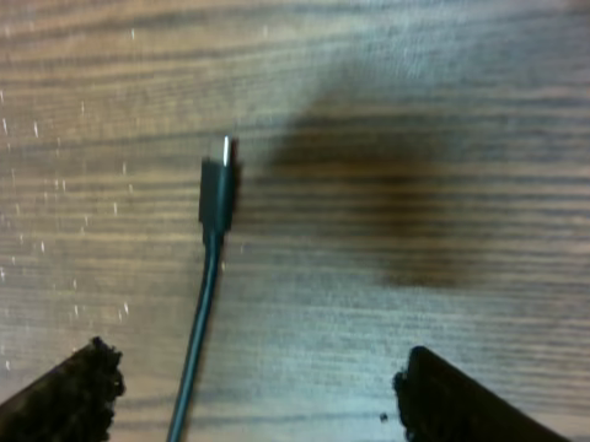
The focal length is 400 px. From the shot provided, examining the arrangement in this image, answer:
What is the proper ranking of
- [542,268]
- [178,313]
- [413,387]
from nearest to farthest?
1. [413,387]
2. [542,268]
3. [178,313]

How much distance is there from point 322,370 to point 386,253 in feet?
0.150

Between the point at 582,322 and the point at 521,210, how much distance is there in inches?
1.44

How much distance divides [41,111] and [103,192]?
34 millimetres

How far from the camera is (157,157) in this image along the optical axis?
4.91 inches

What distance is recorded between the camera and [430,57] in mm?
105

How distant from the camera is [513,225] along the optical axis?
11.2 cm

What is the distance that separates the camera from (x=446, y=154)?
11.1 cm

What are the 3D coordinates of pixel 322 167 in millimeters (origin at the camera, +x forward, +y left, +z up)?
(117, -8, 16)

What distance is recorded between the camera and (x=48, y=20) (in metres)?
0.119

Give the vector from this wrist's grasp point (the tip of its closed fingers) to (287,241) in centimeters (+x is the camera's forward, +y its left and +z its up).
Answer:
(3.0, -0.4, 2.8)

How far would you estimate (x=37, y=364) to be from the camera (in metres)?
0.156

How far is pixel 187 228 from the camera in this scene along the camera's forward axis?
12.9cm

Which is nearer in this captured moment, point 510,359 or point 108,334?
point 510,359

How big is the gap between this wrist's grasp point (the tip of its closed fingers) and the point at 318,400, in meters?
0.052

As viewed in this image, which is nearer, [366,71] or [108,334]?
[366,71]

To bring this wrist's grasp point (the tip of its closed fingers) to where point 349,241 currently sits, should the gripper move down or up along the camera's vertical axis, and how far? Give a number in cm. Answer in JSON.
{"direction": "up", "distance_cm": 2.8}

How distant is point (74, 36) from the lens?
0.119m

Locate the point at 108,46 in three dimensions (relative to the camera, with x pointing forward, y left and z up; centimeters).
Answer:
(11.8, 5.7, 5.4)

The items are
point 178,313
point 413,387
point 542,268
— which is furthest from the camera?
point 178,313

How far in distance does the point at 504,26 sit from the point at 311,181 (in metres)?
0.062

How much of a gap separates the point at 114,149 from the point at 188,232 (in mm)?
36

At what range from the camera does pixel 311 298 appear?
0.128 meters

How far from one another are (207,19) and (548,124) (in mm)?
96

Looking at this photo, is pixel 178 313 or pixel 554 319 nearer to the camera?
pixel 554 319

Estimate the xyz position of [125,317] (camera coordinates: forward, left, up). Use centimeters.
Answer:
(14.2, 6.2, -3.5)

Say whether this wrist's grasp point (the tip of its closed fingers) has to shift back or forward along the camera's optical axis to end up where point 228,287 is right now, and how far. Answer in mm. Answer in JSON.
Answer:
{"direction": "forward", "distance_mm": 37}
